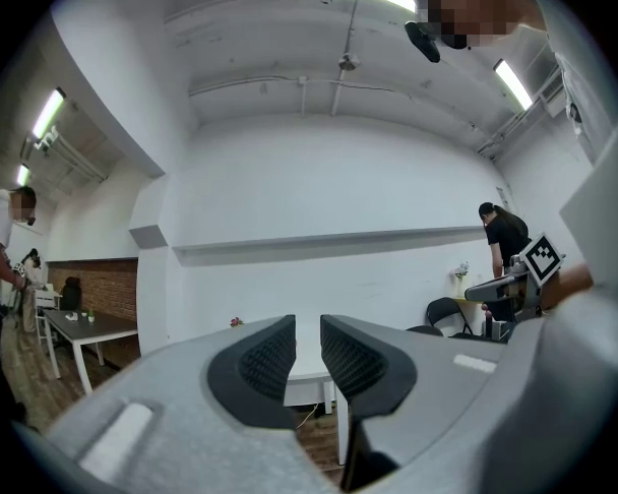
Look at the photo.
How far back from the lens is the spot at pixel x=222, y=299?
[1] 1.17 m [2] 2.11 m
=> [1] 1.17 m
Could you estimate how far the spot at pixel x=239, y=276 is from the camera?
[1] 0.67 m [2] 2.24 m [3] 0.36 m [4] 1.22 m
=> [4] 1.22 m
Estimate how far from the lens the spot at pixel x=258, y=171 is.
[1] 0.35 m [2] 0.18 m [3] 0.68 m [4] 1.30 m
=> [4] 1.30 m
Which sits further from the lens, the spot at pixel x=202, y=264 or the spot at pixel x=365, y=157?
[1] the spot at pixel x=365, y=157 [2] the spot at pixel x=202, y=264
=> [1] the spot at pixel x=365, y=157
distance from camera to the spot at pixel x=210, y=183?
[1] 0.82 m [2] 1.24 m [3] 0.54 m
=> [2] 1.24 m
Depth estimate for the spot at pixel x=204, y=215, please.
[1] 2.01 m [2] 1.16 m
=> [2] 1.16 m
